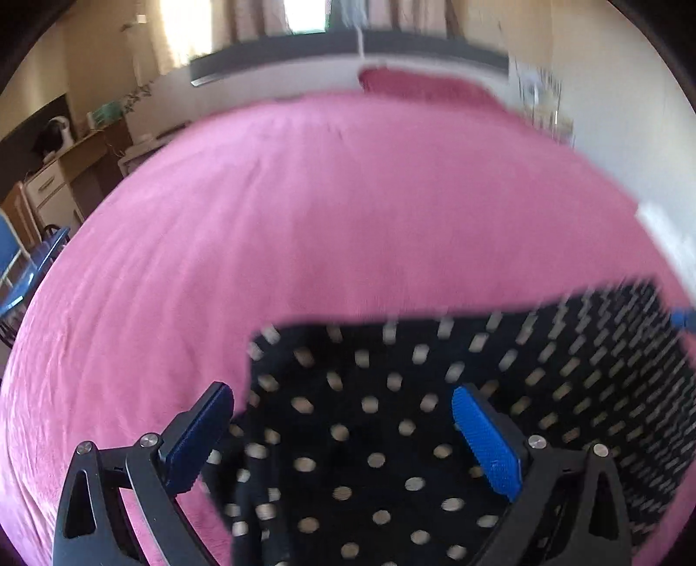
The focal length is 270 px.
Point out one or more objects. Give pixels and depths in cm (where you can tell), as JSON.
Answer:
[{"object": "polka-dot garment", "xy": [435, 435]}, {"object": "pink bed", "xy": [304, 218]}, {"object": "pillow", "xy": [426, 89], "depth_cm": 85.8}]

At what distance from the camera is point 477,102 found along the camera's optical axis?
2.717 ft

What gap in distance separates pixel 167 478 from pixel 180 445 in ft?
0.044

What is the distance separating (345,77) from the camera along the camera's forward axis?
1018mm

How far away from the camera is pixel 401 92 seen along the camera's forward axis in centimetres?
87.6

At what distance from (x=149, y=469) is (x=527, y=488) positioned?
100 mm

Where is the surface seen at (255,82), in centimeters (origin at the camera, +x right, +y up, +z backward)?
(-47.0, 115.3, -100.7)

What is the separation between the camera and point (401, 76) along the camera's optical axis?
887mm

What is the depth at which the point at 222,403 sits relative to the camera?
0.329 ft

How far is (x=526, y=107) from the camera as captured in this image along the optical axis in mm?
931

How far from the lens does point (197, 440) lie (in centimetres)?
7.3

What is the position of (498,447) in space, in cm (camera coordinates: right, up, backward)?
(5.2, -5.0, -6.8)

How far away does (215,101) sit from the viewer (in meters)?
1.040
